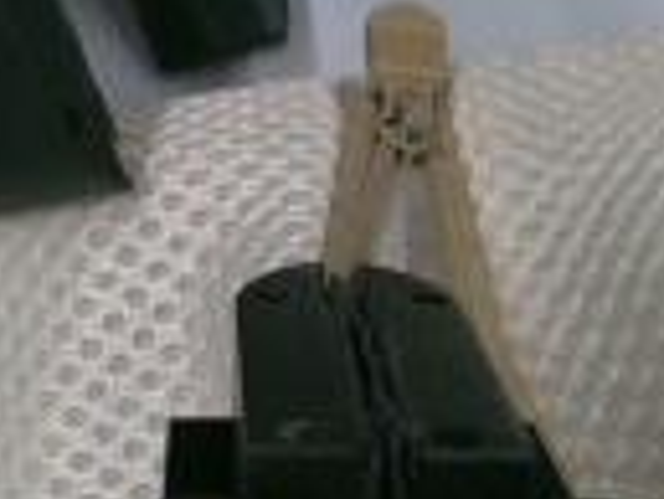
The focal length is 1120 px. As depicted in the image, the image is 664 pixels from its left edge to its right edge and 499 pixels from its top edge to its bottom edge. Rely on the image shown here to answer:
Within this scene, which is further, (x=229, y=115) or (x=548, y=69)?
(x=548, y=69)

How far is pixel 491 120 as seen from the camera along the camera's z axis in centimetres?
16.9

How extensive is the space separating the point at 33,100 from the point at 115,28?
0.160 feet

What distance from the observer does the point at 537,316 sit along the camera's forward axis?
0.459ft

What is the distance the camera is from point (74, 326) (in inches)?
5.52

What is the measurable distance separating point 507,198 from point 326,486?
0.278 ft

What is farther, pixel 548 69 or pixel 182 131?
pixel 548 69

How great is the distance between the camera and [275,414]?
7.9cm

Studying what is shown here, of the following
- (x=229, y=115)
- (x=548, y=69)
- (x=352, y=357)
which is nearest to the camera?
(x=352, y=357)

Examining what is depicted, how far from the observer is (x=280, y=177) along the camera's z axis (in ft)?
0.469

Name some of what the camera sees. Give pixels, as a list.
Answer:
- zipper [404, 64]

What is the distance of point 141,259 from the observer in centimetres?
14.1

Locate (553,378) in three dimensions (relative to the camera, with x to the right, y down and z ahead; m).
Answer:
(0.026, 0.015, 0.135)

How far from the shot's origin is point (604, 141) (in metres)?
0.166

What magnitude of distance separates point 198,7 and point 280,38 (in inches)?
0.61

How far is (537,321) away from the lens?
0.140 metres

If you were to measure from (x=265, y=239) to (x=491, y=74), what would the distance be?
0.174ft

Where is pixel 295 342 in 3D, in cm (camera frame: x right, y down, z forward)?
(-0.3, 0.7, 9.0)
